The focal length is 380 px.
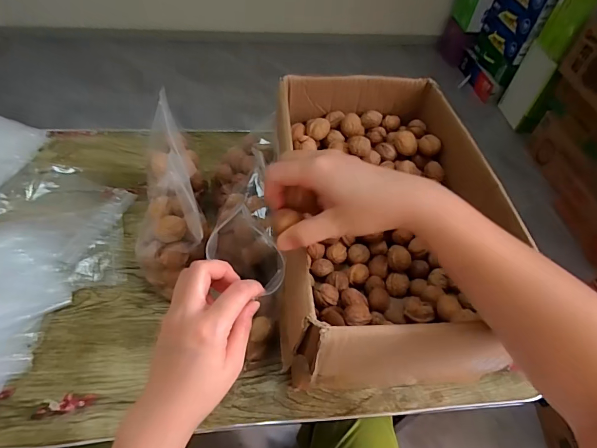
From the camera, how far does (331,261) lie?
0.55 metres

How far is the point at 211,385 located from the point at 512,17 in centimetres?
259.9

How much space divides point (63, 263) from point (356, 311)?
41.7 cm

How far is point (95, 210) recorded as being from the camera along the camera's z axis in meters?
0.60

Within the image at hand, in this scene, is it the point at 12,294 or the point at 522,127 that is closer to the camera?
the point at 12,294

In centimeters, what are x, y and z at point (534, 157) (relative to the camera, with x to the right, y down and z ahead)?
(125.7, -35.6, 200.6)

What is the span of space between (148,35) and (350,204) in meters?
2.39

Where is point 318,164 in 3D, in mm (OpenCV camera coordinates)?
(16, -47, 298)

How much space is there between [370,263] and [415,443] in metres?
0.90

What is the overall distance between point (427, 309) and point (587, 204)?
1.44 m

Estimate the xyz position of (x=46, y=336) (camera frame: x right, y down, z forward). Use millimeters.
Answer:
(-320, 144, 480)

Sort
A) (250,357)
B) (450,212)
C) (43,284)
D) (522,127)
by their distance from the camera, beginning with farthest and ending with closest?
(522,127), (43,284), (250,357), (450,212)

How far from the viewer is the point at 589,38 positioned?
1592 millimetres

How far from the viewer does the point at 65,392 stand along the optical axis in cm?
44.9

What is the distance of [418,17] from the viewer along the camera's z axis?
236.7 centimetres

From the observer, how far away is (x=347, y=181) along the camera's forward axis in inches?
11.42

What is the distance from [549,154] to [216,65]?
191.4 cm

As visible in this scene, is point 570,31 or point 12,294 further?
point 570,31

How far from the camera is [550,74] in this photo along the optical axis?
1887 millimetres

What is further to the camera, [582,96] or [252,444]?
[582,96]

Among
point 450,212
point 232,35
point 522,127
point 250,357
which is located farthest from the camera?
point 232,35

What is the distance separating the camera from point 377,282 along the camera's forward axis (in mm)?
527

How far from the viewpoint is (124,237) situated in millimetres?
581
